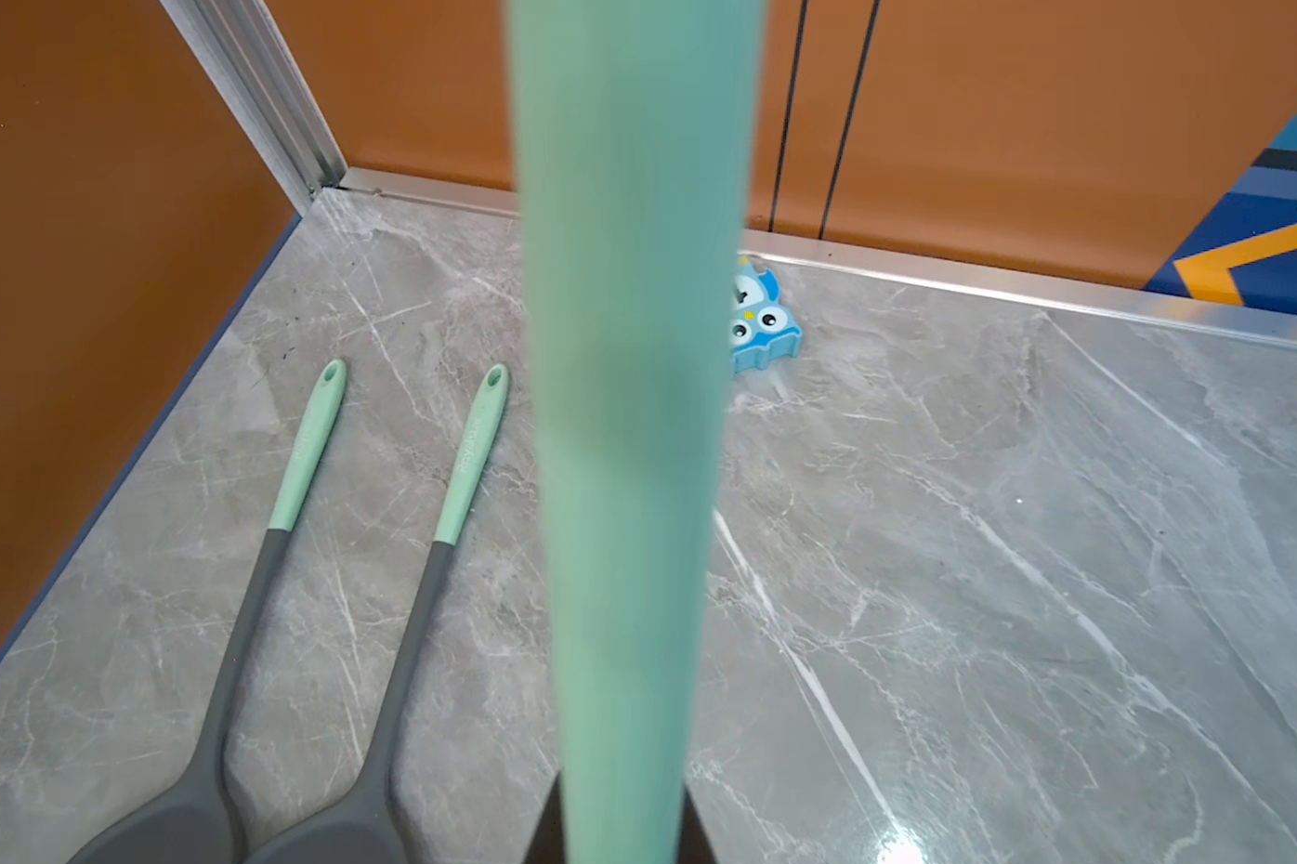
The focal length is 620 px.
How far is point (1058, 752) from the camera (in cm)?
27.2
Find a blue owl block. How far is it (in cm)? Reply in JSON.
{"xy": [766, 333], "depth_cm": 36.6}
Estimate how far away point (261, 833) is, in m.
0.290
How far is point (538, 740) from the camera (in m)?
0.296
